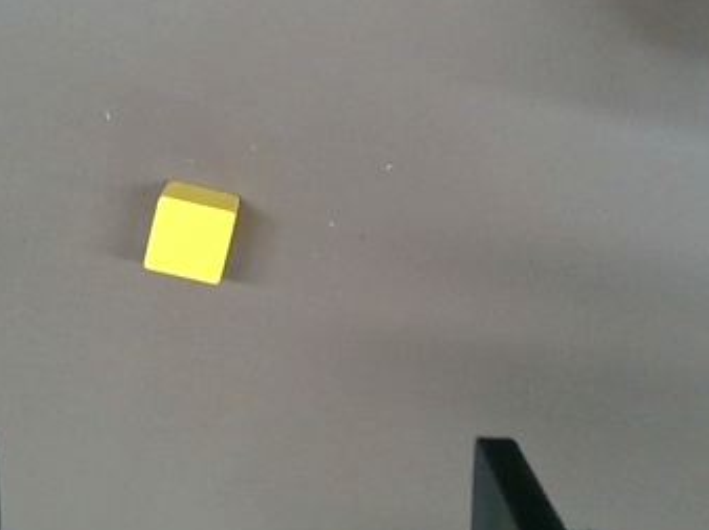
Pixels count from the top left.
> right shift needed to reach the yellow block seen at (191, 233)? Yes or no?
No.
